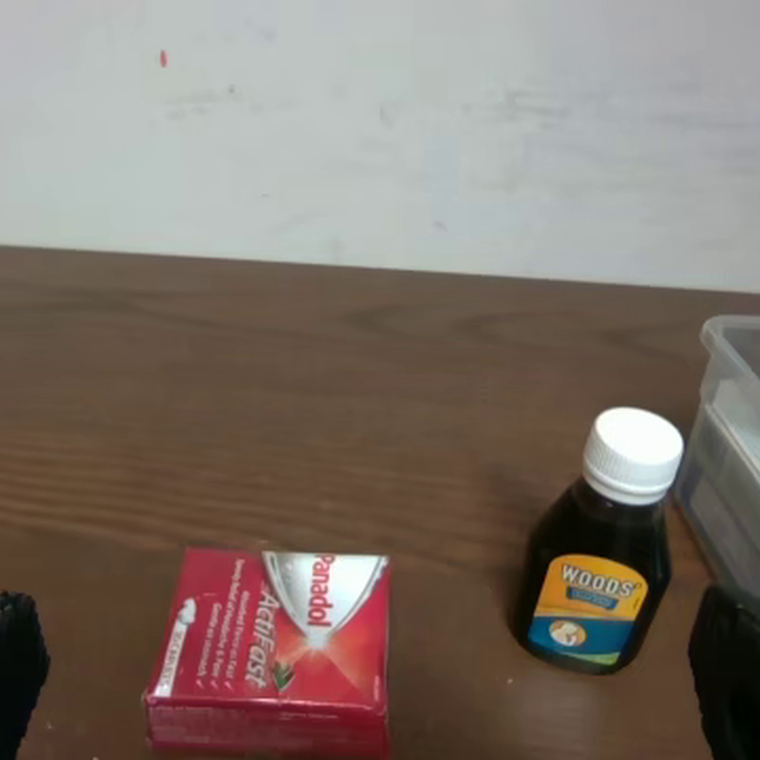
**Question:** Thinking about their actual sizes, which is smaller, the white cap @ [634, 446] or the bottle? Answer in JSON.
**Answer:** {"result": "white cap"}

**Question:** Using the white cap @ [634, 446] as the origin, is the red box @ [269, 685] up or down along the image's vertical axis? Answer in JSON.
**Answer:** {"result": "down"}

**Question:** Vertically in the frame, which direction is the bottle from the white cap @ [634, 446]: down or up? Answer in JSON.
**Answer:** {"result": "down"}

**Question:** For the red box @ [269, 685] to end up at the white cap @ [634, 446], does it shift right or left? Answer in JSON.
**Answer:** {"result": "right"}

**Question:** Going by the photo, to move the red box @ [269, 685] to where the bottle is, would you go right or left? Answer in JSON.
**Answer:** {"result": "right"}

